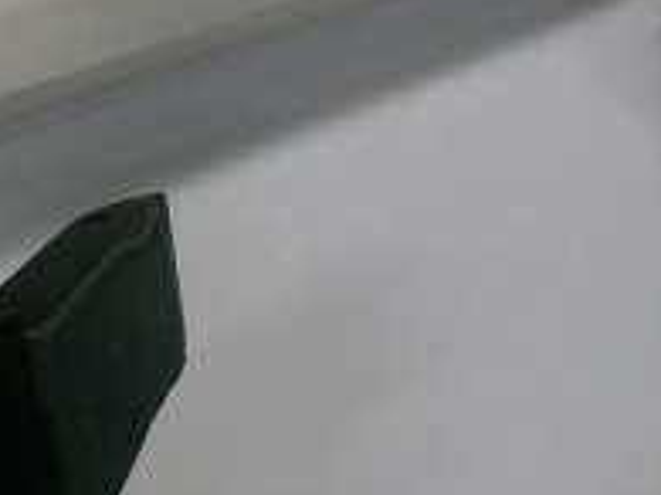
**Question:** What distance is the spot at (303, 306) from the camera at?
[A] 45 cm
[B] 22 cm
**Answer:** B

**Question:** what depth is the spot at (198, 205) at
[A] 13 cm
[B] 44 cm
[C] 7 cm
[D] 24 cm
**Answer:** D

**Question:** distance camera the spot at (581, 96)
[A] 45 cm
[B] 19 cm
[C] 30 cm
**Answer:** C

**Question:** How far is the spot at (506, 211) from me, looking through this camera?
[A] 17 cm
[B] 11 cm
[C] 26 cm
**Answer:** C

